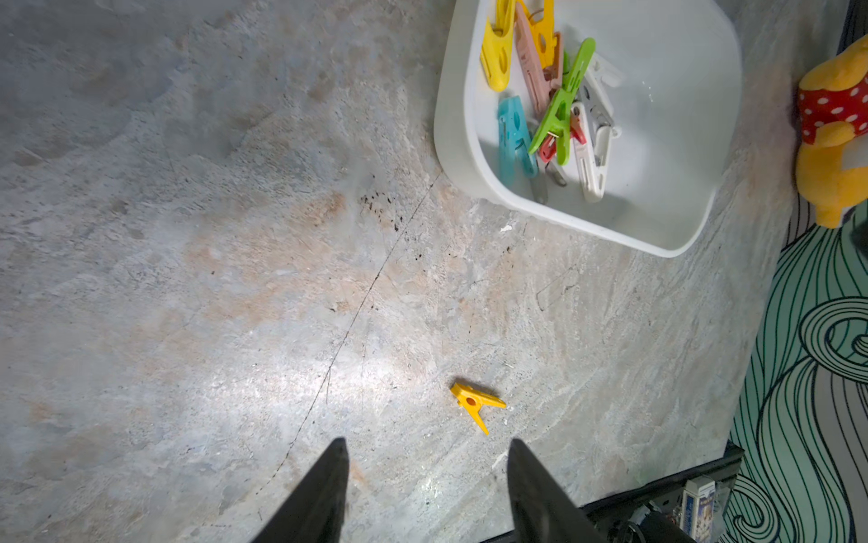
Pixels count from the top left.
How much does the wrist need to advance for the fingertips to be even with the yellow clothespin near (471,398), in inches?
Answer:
4.9
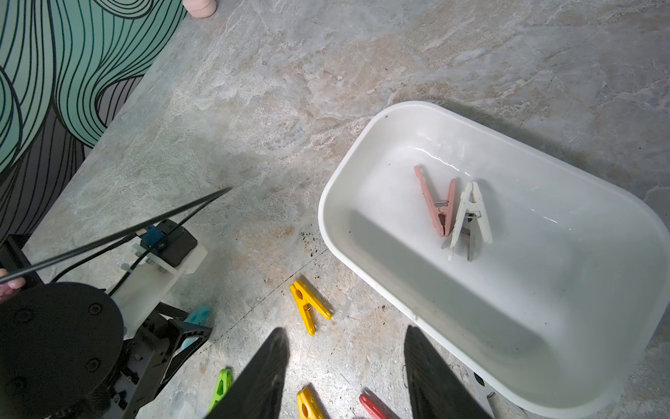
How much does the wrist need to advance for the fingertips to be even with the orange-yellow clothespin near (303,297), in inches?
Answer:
5.0
